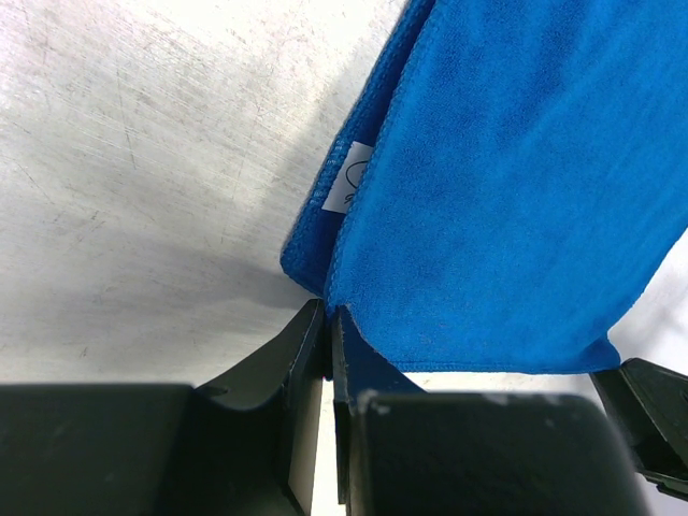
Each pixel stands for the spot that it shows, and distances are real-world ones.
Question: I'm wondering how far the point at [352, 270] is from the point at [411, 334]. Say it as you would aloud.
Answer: fifty-six millimetres

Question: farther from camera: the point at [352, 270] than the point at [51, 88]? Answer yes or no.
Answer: yes

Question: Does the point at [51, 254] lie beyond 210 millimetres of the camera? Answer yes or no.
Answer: no

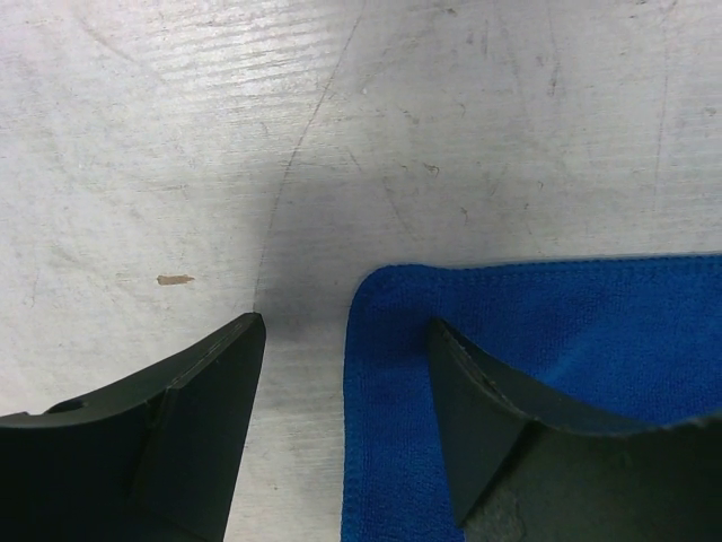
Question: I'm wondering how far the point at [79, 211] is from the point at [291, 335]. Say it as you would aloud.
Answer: seventy-nine millimetres

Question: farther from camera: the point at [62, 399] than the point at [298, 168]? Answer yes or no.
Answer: yes

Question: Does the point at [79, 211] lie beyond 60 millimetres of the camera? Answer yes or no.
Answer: yes

